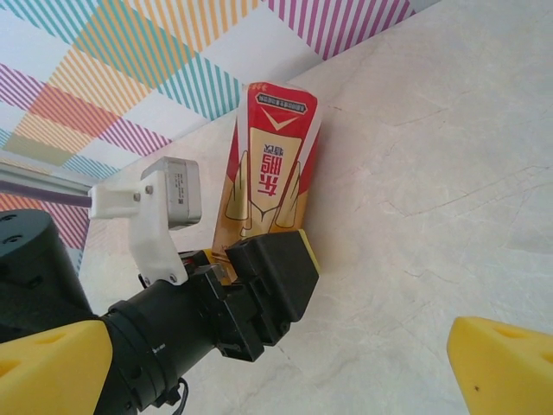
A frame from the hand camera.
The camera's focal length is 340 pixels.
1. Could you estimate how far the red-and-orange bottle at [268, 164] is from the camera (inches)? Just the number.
9.7
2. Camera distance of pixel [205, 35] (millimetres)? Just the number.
305
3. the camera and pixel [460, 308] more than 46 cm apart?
No.
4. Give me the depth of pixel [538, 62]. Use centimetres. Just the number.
19.5
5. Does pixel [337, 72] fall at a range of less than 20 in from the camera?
Yes.
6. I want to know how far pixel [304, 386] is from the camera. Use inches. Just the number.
9.8
